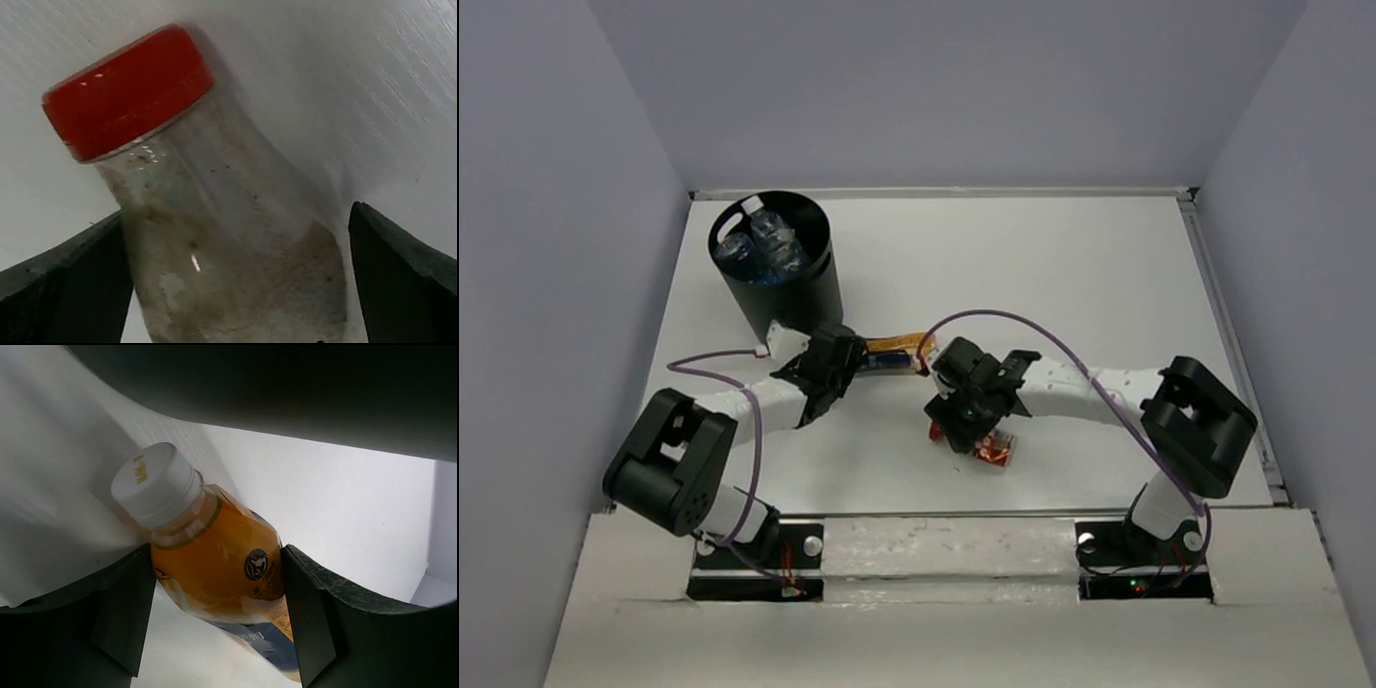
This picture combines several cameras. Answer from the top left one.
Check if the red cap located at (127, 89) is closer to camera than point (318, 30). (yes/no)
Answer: Yes
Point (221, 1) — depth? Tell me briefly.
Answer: Along the camera's viewing axis, point (221, 1) is 5.0 inches out.
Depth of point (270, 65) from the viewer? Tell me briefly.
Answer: The scene depth at point (270, 65) is 5.3 inches.
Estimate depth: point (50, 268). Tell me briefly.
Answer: In camera coordinates, point (50, 268) has a depth of 3.8 inches.
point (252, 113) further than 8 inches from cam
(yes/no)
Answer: No
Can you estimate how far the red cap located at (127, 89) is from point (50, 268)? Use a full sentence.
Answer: The distance from point (50, 268) to the red cap located at (127, 89) is 1.6 inches.
